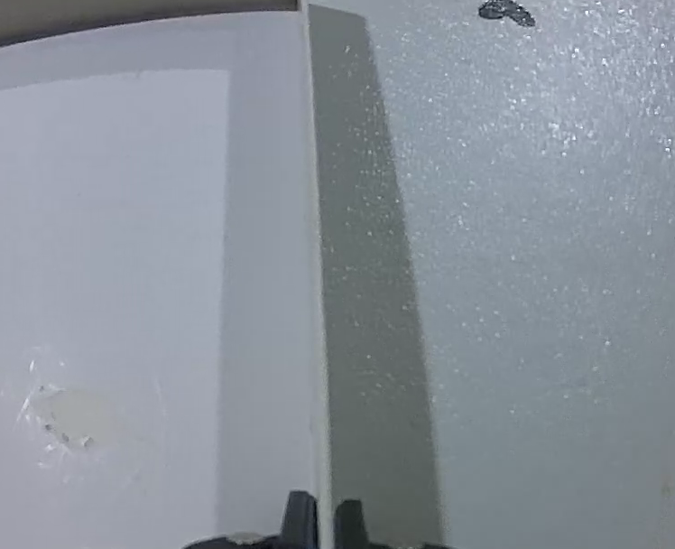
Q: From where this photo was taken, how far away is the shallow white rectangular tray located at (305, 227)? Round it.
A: 22 centimetres
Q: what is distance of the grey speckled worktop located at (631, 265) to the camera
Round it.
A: 21 centimetres
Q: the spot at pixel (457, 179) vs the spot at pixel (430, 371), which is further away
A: the spot at pixel (457, 179)
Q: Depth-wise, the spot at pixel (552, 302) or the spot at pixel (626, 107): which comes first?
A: the spot at pixel (552, 302)
